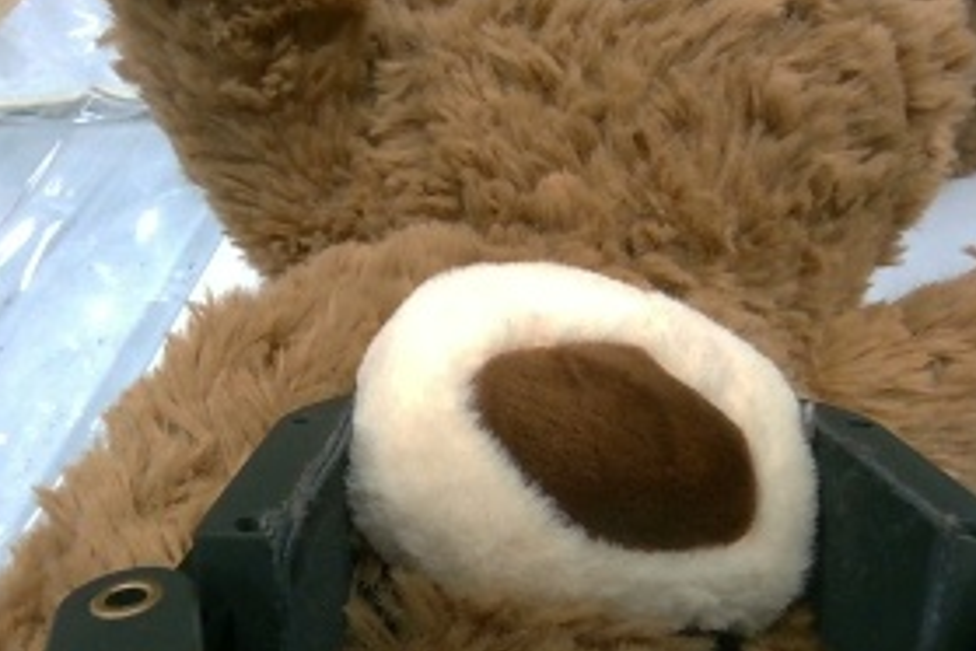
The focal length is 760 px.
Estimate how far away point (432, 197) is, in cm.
15.2
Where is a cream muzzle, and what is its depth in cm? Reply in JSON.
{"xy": [585, 456], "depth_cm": 8.9}
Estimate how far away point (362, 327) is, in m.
0.112
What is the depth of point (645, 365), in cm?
9.4
